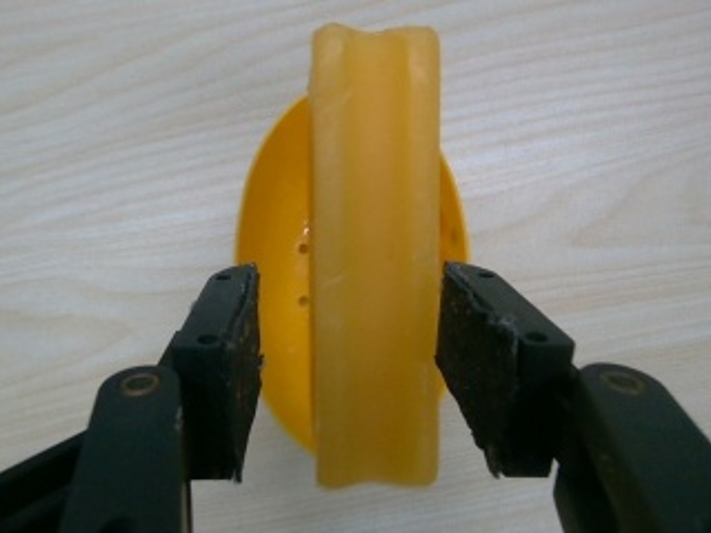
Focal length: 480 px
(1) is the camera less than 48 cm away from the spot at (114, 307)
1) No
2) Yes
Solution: 2
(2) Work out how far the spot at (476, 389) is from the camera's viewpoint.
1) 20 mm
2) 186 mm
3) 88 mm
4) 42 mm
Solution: 3
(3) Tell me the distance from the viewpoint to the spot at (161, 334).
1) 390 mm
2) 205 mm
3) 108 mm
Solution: 2
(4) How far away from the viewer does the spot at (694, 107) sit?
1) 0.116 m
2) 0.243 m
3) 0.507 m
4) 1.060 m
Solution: 2
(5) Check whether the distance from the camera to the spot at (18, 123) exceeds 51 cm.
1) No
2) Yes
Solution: 1
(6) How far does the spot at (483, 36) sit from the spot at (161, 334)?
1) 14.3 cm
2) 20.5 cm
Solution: 2
